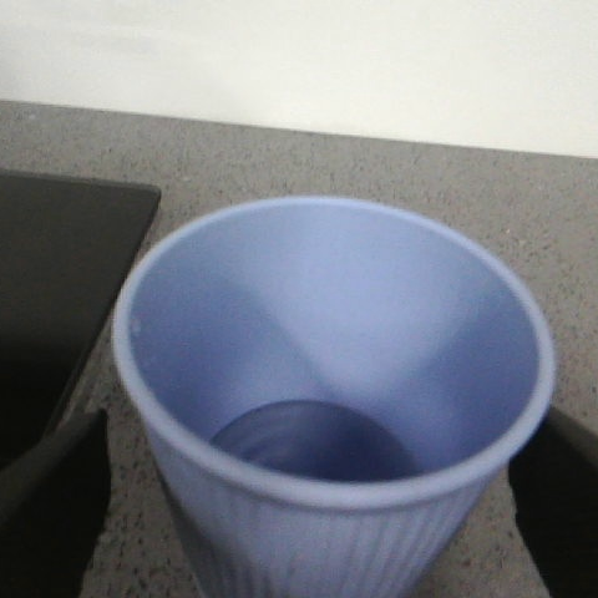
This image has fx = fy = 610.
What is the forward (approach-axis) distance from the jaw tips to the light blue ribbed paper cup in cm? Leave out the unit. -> 5.0
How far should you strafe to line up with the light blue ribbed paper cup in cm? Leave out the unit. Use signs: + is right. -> 0.5
